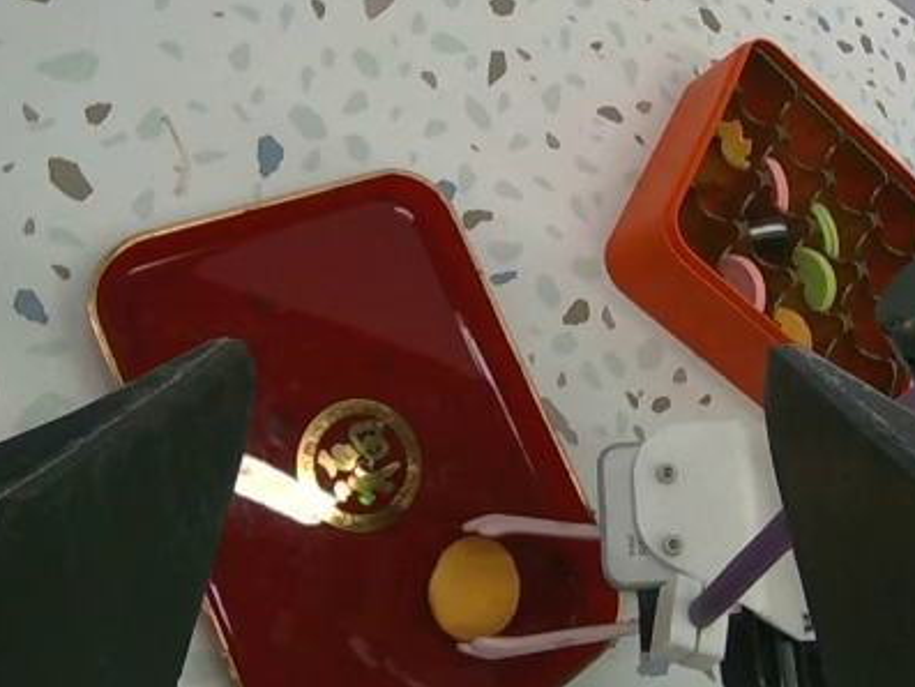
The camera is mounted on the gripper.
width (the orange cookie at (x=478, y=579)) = 4.0 centimeters
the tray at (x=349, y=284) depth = 41.2 centimeters
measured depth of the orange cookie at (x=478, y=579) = 38.4 centimeters
